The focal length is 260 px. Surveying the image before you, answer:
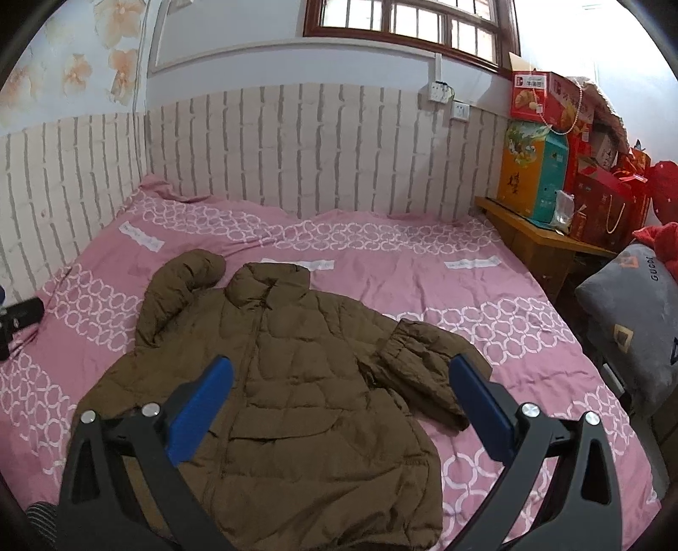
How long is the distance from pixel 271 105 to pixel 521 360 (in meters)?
1.113

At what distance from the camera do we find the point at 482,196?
3.397 feet

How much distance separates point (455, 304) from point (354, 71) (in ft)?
2.924

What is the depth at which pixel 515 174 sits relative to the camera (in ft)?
2.806

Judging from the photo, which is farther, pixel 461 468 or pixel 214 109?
pixel 214 109

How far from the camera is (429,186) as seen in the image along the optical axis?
3.330 feet

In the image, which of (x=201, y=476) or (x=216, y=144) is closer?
(x=201, y=476)

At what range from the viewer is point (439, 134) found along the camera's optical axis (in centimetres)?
89.7

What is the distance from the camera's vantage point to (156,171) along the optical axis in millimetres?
881

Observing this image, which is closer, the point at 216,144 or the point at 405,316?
the point at 405,316

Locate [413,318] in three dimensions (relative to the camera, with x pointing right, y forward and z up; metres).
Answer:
(0.166, 0.554, -0.089)

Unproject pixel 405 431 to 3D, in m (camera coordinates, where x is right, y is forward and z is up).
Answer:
(0.085, 0.278, -0.191)

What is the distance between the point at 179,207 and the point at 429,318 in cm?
95.1

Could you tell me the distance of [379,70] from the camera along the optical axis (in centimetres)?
75.5

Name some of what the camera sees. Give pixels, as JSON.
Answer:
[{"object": "grey cushion", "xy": [634, 321]}]

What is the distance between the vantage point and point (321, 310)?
535 millimetres

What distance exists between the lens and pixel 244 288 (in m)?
0.546

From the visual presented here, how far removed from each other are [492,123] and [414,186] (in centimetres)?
49.7
